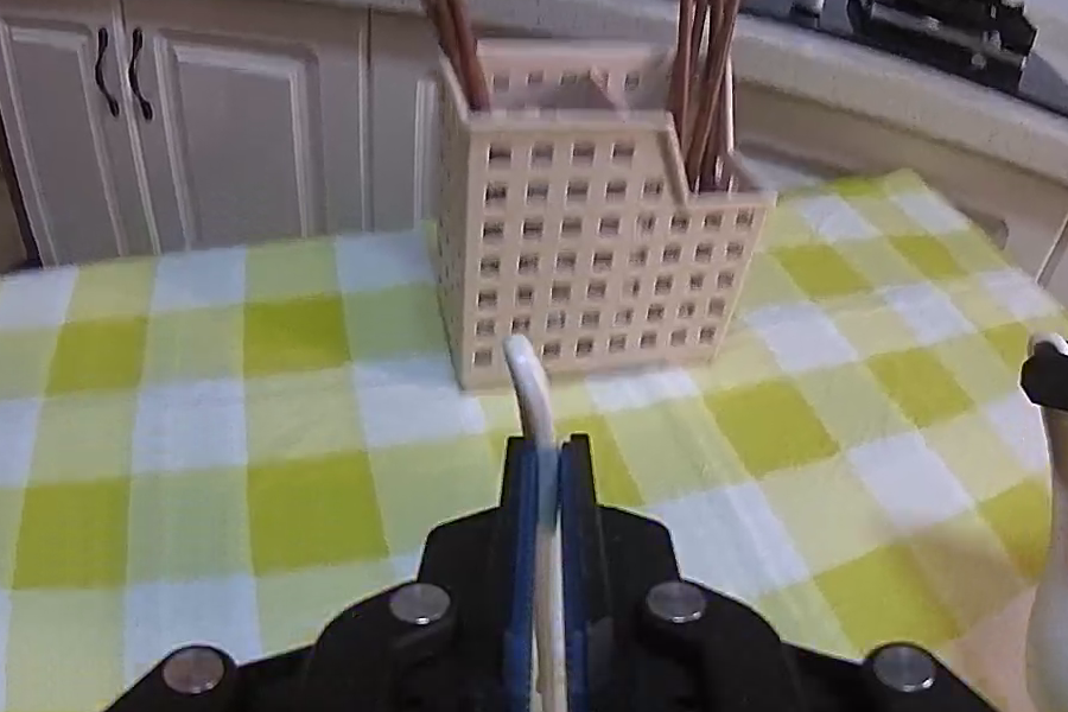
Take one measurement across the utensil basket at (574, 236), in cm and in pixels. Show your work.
Actual span: about 16.2 cm
Edge pixels: (603, 44), (603, 370)
Span in pixels = 370 - 44 = 326 px
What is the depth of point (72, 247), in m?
1.097
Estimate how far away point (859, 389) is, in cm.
38.5
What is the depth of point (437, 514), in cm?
29.7
